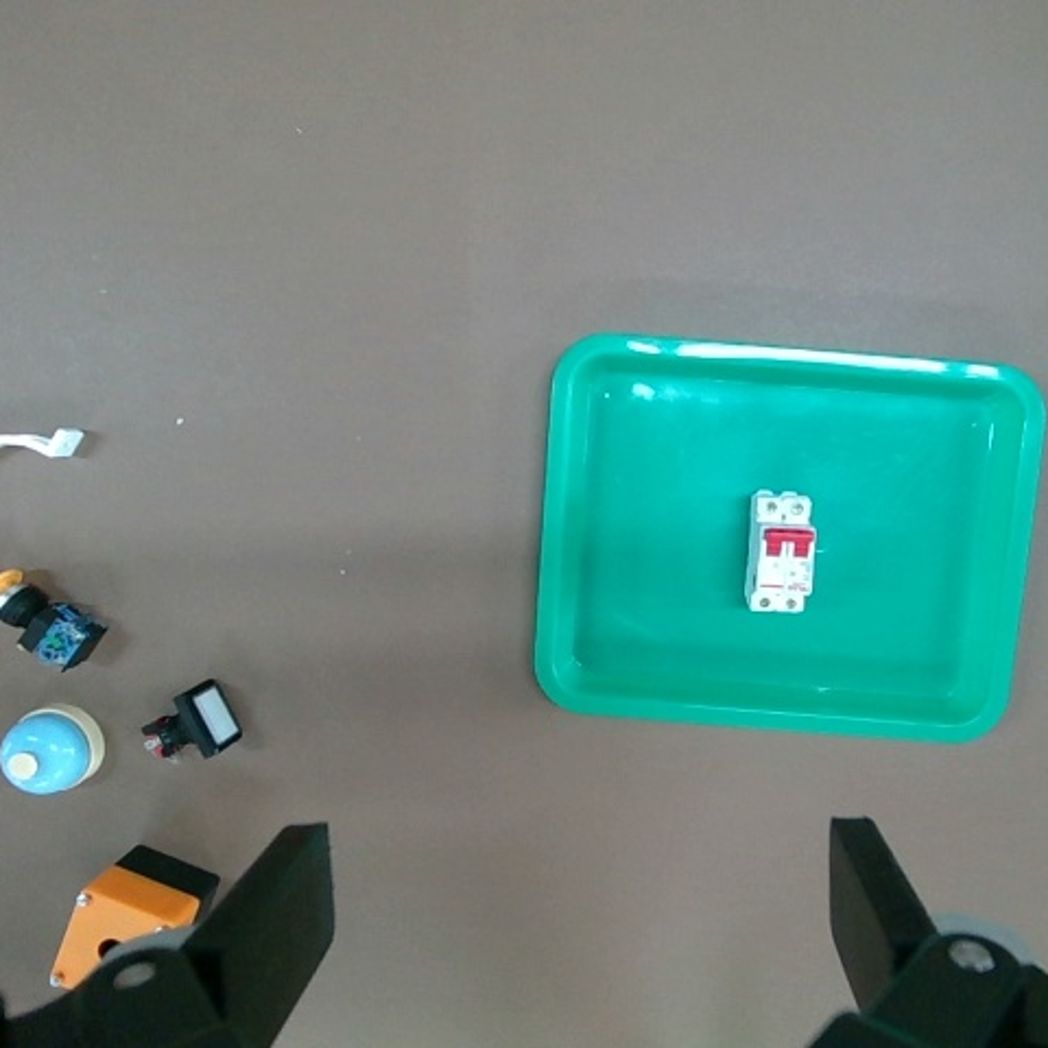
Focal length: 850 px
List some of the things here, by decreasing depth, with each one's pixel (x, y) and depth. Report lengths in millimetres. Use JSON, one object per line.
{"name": "small black device", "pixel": [204, 719], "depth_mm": 604}
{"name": "blue round object", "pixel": [44, 752], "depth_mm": 603}
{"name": "orange and black box", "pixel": [147, 891], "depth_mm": 600}
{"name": "green plastic tray", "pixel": [922, 474], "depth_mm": 591}
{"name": "white circuit breaker", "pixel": [782, 538], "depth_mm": 540}

